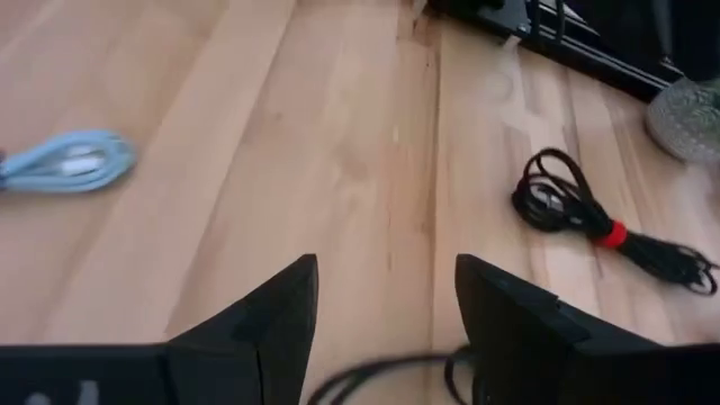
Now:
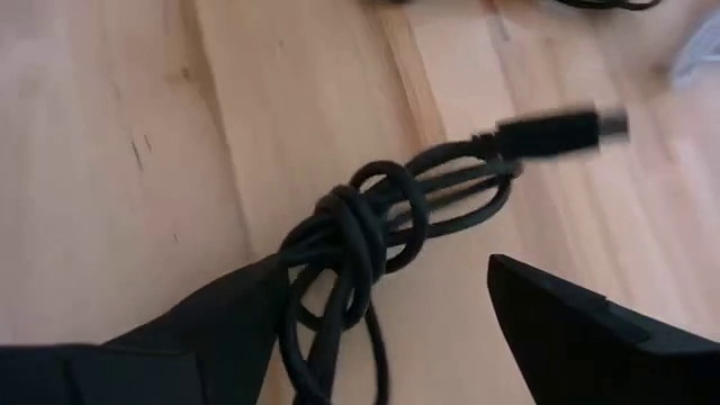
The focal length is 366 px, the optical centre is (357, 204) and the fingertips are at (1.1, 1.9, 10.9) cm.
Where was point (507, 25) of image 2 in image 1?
[603, 267]
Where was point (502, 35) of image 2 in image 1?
[599, 273]
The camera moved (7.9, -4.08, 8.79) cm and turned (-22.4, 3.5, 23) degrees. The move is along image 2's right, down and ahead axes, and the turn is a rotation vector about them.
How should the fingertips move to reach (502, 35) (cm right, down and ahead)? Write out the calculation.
Match in image 1: (599, 273)
Lens distortion: small
Without the rotation = (599, 273) rotated by (22.4, -3.5, -23) degrees = (559, 34)
Shift in x = 559 − 502 = 57 px
Pixels from centre = 559 − 357 = 202 px
Depth = (focal length × move right − pixels from centre × move ahead) ÷ shift = (366 × 7.9 − 202 × 8.79) ÷ 57 = (2891.4 − 1775.58) ÷ 57 = 1115.82 ÷ 57 = 19.6 cm
Right of the camera = (x − centre x) × depth ÷ focal length = (502 − 357) × 19.6 ÷ 366 = 7.8 cm
Down from the camera = (y − centre y) × depth ÷ focal length = (35 − 204) × 19.6 ÷ 366 = -9.1 cm
From the fingertips = (right, down, depth) − fingertips = (7.8, -9.1, 19.6) − (1.1, 1.9, 10.9) = (6.7, -11.0, 8.7) cm
Is that point where the fingertips would close? no
